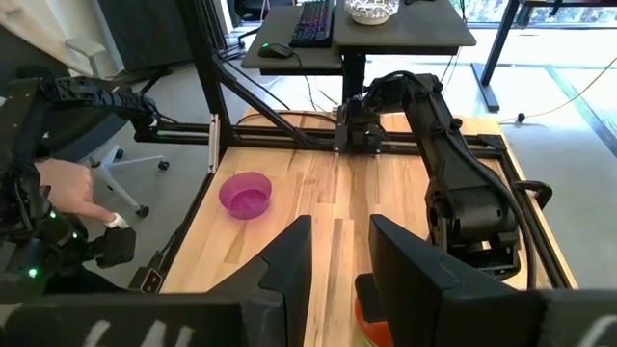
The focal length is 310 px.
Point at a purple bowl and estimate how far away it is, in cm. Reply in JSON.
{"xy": [245, 192], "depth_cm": 76.5}
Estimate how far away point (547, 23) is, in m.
3.622
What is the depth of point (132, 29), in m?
2.885
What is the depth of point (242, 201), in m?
0.745
